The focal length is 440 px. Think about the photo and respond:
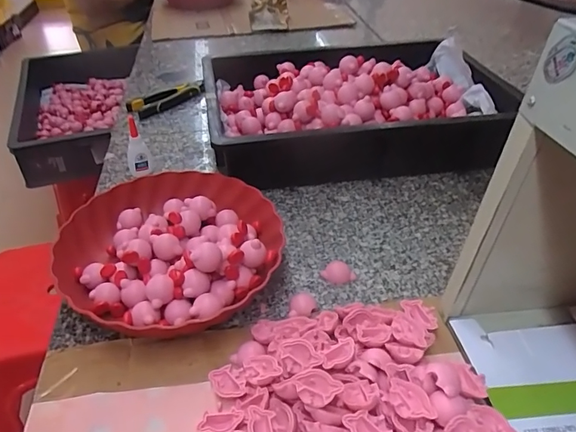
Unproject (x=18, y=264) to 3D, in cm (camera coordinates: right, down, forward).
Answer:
(-50.3, 9.0, 78.9)

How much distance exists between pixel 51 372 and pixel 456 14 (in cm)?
115.8

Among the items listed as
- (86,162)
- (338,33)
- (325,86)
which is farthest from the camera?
(338,33)

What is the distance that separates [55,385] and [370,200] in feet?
1.380

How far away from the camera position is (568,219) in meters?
0.380

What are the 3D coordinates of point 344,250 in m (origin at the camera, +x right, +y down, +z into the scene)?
(0.065, 0.041, 0.526)

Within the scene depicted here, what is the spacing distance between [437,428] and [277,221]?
0.812 ft

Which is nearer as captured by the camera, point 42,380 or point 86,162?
point 42,380

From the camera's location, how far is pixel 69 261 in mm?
447

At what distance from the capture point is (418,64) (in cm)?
78.8

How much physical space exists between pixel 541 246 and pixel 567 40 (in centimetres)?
18.7

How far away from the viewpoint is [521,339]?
1.351 feet

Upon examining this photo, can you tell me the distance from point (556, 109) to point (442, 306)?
0.217 metres

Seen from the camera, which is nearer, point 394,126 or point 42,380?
point 42,380

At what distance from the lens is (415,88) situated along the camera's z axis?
2.179 feet

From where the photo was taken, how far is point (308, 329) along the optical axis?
409mm

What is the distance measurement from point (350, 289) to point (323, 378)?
0.146m

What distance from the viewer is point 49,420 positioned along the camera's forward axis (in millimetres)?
350

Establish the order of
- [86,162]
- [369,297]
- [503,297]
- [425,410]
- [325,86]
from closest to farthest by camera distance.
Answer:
[425,410] → [503,297] → [369,297] → [325,86] → [86,162]

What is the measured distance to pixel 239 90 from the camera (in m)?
0.709

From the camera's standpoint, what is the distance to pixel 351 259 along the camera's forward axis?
0.514 metres

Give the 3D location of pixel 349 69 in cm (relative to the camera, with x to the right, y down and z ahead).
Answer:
(9.3, -22.4, 68.8)

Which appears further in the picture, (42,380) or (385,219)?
(385,219)
